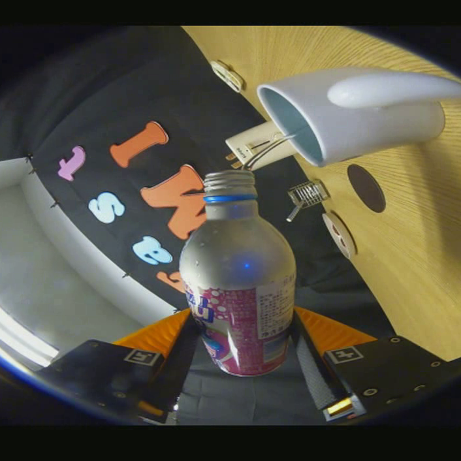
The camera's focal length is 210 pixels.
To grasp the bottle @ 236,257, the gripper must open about 2.3in.
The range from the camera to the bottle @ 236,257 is 3.7in.
